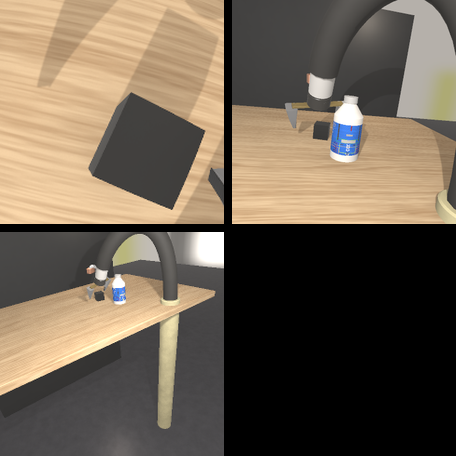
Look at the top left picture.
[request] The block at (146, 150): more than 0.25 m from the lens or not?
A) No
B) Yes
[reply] A
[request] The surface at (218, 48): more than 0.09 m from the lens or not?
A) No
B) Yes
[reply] B
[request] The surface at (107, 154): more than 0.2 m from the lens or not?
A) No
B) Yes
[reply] A
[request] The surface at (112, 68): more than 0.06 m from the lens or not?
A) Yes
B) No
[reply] A
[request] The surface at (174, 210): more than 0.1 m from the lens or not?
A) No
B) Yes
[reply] B
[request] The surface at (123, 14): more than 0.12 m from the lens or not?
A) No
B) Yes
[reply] B
